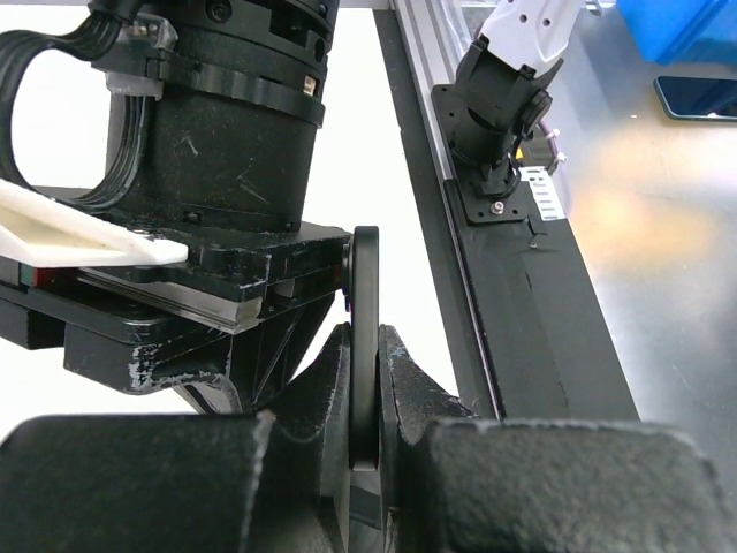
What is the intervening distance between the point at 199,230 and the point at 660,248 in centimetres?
54.6

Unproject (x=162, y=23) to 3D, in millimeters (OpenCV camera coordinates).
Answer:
(-49, -61, 105)

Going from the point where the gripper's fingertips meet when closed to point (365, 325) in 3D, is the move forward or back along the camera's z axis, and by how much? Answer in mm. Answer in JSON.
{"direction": "back", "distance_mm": 31}

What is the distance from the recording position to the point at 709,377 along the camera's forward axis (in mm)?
451

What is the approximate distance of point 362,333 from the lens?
4.62 inches

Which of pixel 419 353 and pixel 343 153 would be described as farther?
pixel 343 153

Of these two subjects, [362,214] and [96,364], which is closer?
[96,364]

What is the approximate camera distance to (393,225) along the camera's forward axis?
477mm

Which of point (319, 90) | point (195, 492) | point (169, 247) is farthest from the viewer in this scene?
point (319, 90)

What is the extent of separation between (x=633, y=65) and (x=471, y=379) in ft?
1.755

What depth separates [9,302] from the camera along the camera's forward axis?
0.105 metres

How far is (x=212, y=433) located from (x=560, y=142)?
0.608 meters

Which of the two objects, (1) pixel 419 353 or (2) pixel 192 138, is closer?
(2) pixel 192 138

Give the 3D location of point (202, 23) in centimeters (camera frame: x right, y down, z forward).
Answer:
(-4.0, -6.1, 10.5)

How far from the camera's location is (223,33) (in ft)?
0.348

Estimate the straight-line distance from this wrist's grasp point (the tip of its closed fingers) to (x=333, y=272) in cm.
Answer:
2.4

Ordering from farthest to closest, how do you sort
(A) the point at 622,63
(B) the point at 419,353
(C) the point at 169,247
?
1. (A) the point at 622,63
2. (B) the point at 419,353
3. (C) the point at 169,247

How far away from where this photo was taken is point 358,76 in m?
0.557

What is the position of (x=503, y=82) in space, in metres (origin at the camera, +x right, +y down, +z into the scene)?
(0.117, -0.178, 0.397)

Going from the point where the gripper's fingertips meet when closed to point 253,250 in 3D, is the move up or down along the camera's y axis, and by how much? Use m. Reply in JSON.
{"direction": "up", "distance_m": 0.025}

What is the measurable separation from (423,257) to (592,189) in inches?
9.23

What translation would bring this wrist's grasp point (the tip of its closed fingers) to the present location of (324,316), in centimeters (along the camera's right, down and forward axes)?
(-1.8, -0.3, 4.4)

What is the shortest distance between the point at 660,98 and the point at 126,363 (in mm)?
737

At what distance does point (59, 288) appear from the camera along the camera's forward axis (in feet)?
0.335

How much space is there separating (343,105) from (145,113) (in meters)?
0.457

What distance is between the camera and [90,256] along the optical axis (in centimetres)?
8.7

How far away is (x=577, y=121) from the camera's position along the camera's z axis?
0.576 metres
